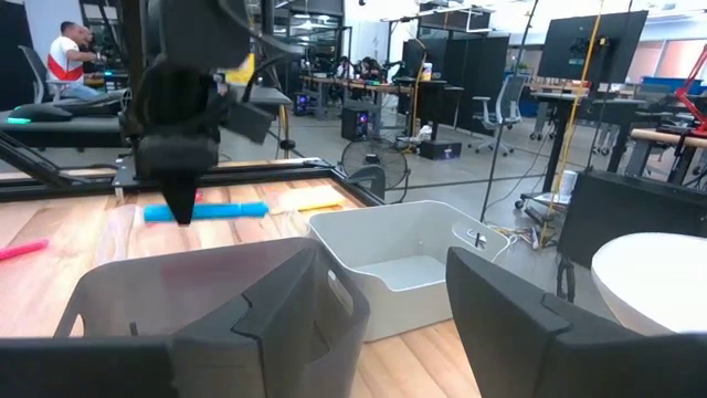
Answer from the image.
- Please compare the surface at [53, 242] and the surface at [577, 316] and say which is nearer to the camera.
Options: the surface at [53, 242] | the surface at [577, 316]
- the surface at [577, 316]
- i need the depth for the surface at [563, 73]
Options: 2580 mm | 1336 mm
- 2580 mm
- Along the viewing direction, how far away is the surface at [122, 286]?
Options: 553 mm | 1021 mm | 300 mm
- 300 mm
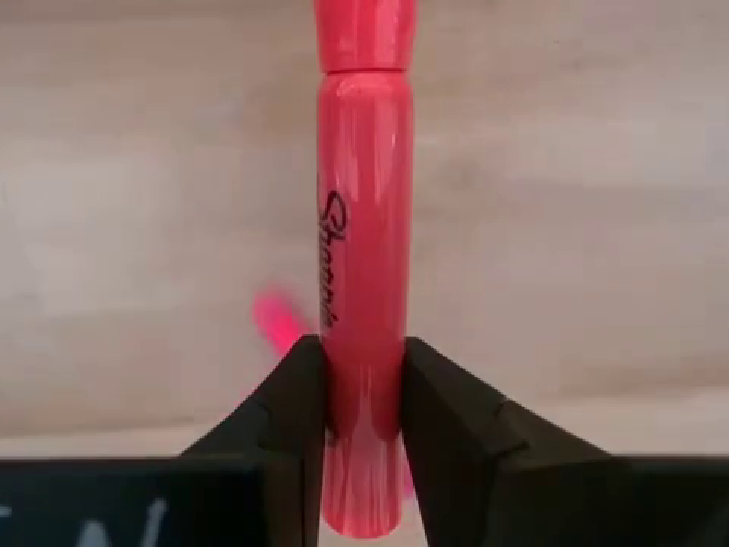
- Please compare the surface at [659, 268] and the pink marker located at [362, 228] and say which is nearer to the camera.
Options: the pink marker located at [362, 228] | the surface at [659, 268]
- the pink marker located at [362, 228]
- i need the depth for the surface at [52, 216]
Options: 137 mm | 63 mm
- 137 mm
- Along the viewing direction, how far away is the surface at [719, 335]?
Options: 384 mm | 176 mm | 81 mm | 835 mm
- 176 mm
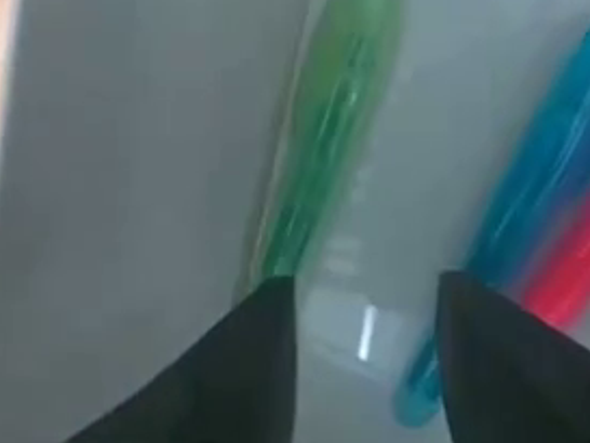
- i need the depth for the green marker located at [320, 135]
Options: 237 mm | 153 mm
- 153 mm
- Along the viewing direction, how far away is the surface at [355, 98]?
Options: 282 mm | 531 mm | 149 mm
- 149 mm
